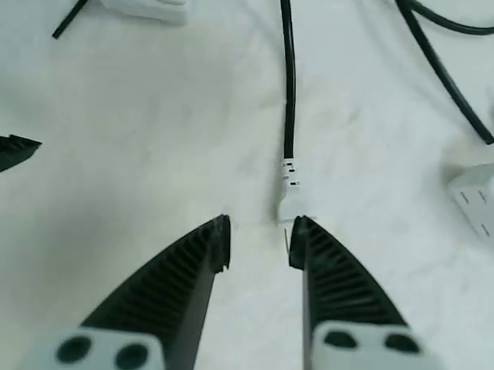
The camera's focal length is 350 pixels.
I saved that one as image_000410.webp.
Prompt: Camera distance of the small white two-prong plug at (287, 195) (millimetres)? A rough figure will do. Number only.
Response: 200

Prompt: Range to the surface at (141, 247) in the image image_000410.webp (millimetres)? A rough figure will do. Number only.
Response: 199

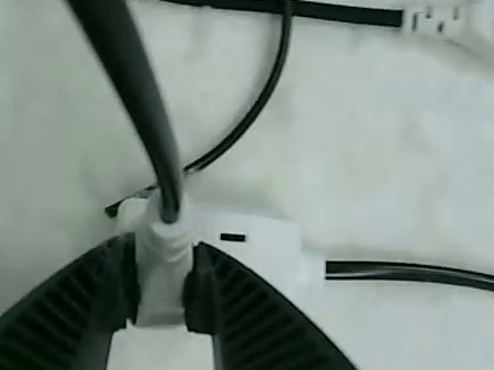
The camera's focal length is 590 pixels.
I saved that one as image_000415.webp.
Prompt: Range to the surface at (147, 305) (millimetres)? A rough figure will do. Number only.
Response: 130

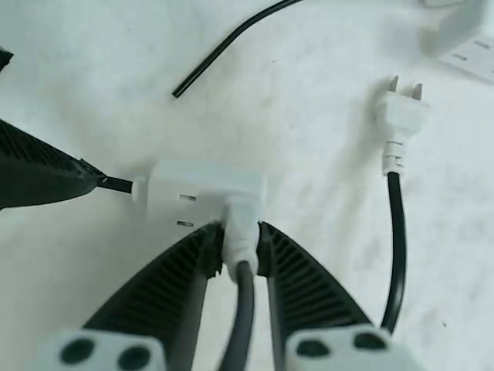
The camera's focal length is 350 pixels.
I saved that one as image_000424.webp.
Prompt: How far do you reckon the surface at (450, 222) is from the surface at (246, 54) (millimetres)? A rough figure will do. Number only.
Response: 146

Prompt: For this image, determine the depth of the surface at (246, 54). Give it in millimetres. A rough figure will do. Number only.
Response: 185

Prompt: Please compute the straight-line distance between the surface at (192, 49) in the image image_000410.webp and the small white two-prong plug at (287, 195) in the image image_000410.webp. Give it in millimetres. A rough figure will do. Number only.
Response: 98

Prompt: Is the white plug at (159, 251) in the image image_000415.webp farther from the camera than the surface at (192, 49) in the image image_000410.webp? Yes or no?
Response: no

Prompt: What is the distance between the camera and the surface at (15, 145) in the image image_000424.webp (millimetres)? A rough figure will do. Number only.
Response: 102

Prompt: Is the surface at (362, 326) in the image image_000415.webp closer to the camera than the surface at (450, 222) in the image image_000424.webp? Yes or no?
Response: yes

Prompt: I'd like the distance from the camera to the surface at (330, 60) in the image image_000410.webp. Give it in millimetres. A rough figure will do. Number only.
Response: 199

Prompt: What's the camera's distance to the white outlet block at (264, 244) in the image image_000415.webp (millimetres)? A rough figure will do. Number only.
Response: 163

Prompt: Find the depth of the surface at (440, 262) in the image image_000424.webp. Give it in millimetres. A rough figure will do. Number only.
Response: 197

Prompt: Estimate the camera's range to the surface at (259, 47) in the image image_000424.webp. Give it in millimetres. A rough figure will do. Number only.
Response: 185

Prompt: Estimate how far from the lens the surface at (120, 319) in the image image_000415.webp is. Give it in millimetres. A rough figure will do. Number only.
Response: 121

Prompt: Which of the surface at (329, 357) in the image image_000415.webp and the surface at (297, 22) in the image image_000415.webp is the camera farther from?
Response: surface at (297, 22) in the image image_000415.webp

